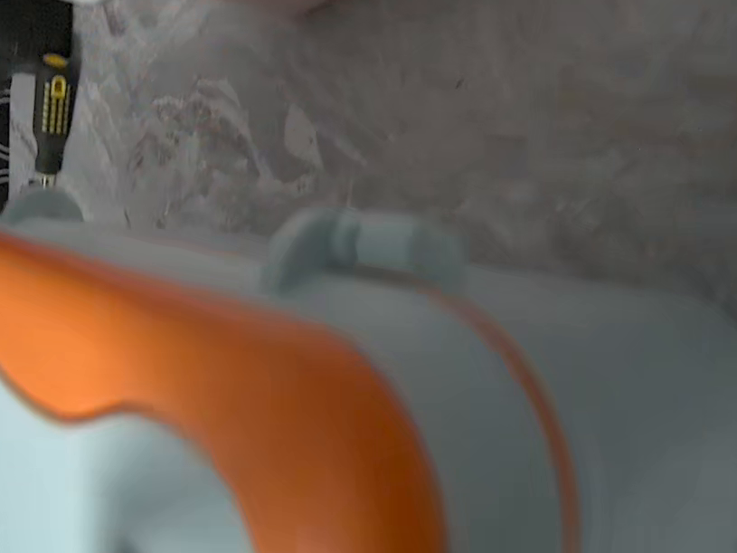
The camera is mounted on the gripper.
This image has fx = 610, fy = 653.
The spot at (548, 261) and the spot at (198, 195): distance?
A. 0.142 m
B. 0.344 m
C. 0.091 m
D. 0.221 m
D. 0.221 m
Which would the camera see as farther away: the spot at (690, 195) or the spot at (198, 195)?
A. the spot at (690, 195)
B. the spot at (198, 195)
B. the spot at (198, 195)
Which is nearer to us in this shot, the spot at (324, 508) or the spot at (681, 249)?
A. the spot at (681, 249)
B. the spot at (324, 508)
B. the spot at (324, 508)
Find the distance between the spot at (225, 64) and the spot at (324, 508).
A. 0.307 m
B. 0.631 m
A. 0.307 m
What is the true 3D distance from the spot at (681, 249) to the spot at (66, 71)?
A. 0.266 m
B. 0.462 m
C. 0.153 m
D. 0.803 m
B. 0.462 m
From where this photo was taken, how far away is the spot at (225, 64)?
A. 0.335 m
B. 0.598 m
A. 0.335 m
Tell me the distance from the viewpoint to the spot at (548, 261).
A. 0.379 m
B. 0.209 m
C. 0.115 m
B. 0.209 m
